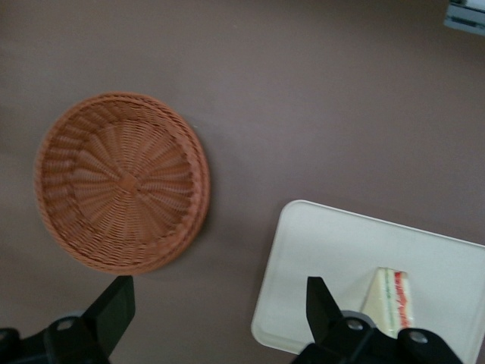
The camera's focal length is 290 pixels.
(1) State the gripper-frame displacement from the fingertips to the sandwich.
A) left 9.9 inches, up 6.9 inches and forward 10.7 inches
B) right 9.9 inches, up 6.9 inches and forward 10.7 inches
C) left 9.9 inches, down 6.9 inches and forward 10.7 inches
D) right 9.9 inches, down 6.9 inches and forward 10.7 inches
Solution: D)
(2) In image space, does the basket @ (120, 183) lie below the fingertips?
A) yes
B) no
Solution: B)
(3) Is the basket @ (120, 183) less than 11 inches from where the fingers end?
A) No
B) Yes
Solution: A)
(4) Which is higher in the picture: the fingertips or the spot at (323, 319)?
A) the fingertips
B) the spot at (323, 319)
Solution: A)
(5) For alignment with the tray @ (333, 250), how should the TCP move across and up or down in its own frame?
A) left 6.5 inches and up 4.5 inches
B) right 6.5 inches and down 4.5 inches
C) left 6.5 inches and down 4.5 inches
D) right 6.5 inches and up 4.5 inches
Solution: B)
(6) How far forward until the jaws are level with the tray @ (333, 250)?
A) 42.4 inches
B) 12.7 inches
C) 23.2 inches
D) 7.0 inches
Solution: B)
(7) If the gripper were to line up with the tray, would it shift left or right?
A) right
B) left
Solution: A)
